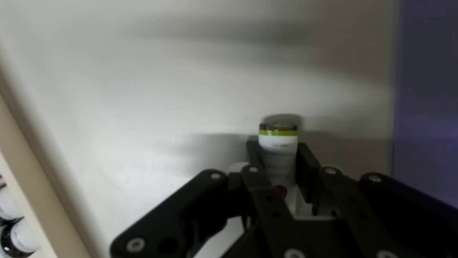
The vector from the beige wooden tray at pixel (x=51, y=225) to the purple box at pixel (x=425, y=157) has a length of twenty-four centimetres.
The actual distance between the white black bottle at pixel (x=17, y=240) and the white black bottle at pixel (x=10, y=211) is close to two centimetres.
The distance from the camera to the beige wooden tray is sixteen centimetres.
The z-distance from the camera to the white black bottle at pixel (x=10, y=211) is sixteen centimetres.
